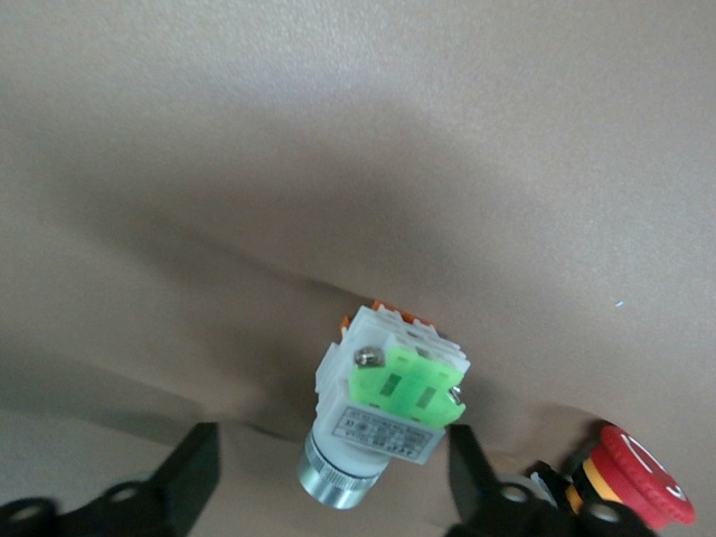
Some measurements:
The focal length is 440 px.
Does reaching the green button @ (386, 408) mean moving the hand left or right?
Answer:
Right, I think.
